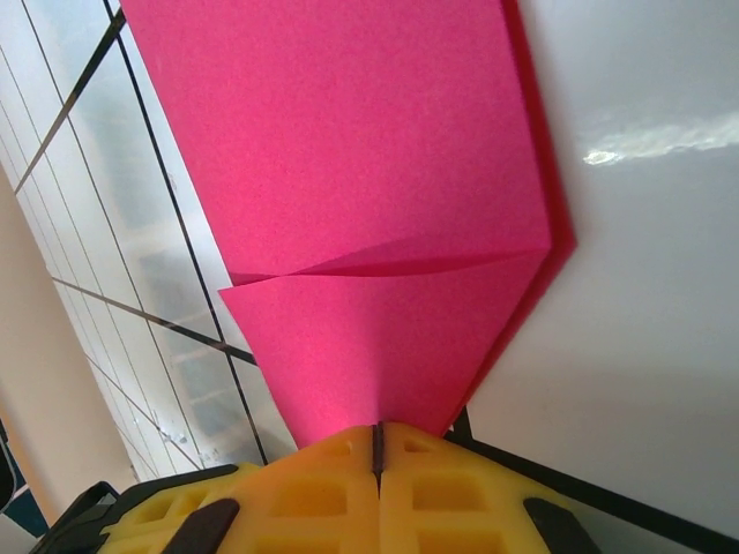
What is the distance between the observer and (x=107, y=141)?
0.170m

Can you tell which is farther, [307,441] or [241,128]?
[307,441]

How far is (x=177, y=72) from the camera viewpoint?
0.105 m

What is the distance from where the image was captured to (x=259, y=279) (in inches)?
4.43

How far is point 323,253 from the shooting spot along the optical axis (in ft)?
0.285

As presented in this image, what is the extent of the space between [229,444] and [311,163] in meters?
0.155

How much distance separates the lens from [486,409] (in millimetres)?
71

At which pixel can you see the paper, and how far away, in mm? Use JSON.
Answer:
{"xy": [359, 196], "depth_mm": 74}

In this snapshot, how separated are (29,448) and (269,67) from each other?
68.4cm

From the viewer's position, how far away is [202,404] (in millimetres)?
205

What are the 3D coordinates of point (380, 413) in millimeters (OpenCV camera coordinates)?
(2, 26, 92)

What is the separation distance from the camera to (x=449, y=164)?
58mm

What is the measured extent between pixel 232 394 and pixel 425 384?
0.357 feet

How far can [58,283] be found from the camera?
0.507m

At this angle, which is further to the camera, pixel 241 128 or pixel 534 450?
pixel 241 128

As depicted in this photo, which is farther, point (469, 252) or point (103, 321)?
point (103, 321)

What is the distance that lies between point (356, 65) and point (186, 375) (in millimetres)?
181

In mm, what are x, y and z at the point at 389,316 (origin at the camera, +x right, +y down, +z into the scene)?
(4, 6, 78)
